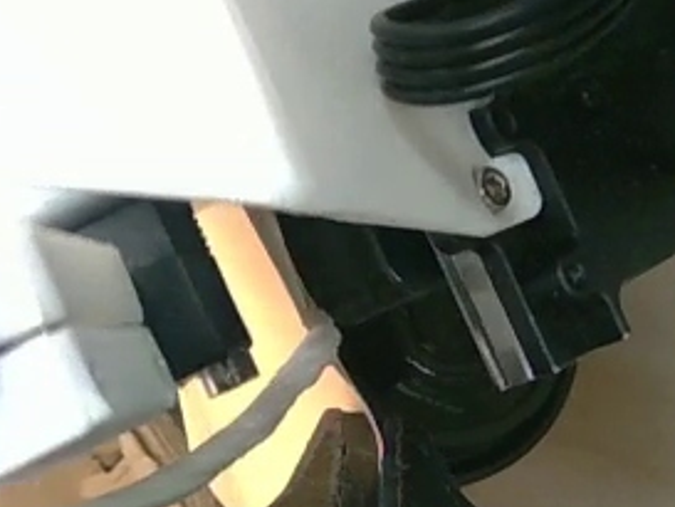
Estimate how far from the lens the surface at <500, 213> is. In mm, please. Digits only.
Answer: 114
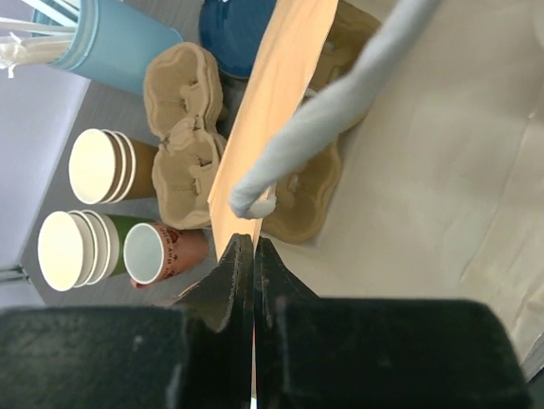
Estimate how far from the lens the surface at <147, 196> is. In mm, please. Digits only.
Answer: 475
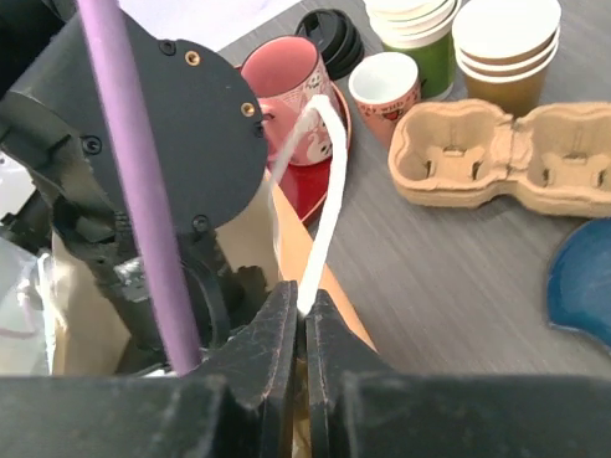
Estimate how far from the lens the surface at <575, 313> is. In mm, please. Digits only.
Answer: 377
